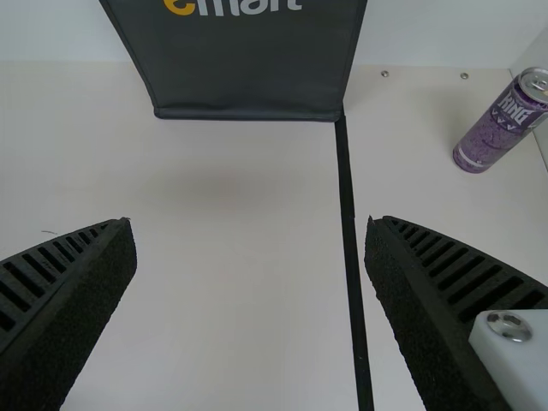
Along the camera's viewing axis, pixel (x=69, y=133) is 523 millimeters out.
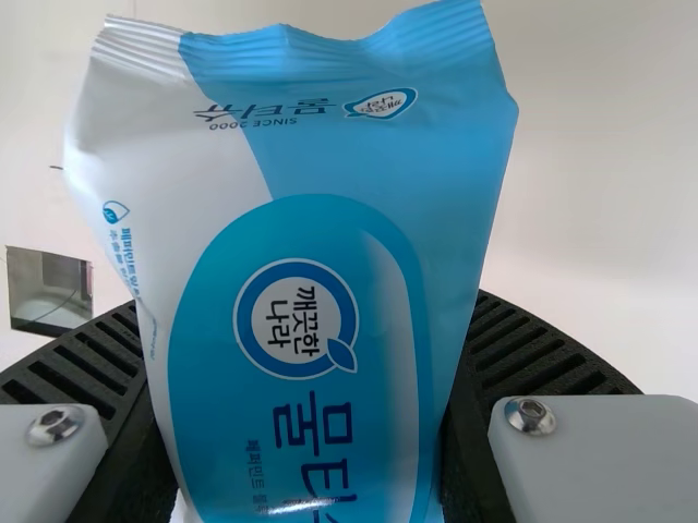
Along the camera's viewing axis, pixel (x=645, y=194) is 193 millimeters out.
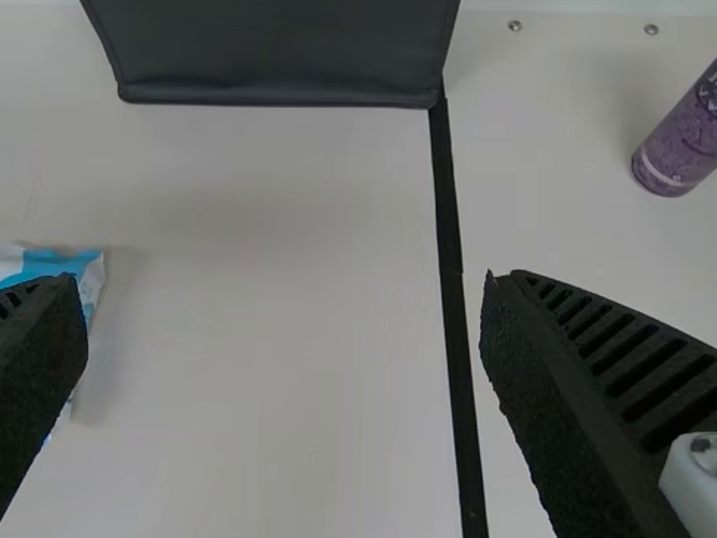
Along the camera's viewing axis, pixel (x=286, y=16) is 449 millimeters out.
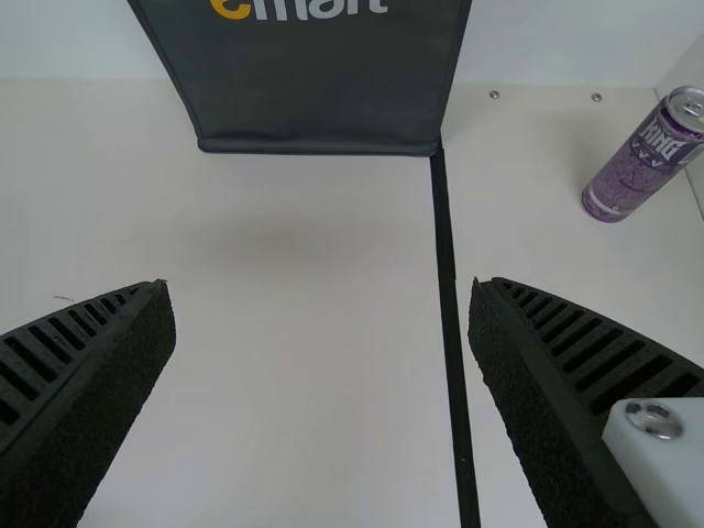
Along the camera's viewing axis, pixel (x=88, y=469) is 74 millimeters out.
